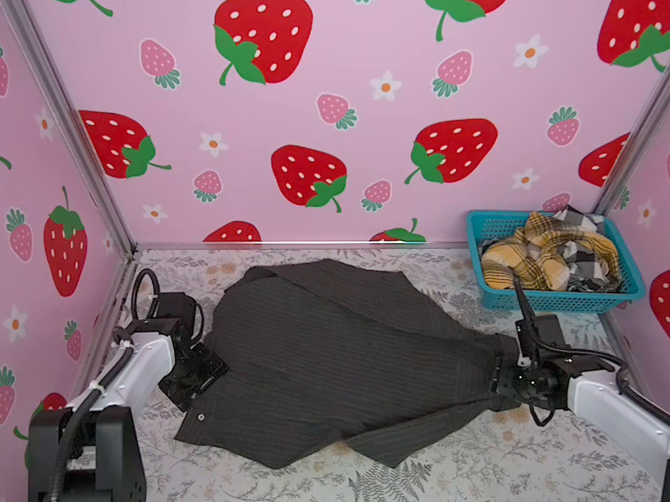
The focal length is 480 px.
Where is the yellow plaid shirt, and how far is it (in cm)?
(532, 256), 108.1 cm
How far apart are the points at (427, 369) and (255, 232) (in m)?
0.563
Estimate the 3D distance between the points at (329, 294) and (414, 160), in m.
0.362
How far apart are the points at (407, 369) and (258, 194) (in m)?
0.548
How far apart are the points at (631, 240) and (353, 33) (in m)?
0.770
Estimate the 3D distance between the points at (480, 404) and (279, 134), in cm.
69.9
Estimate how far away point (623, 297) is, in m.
1.053
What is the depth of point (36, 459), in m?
0.448
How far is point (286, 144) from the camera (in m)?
1.062
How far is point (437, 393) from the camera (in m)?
0.969
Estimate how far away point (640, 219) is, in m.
1.044
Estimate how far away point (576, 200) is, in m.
1.168
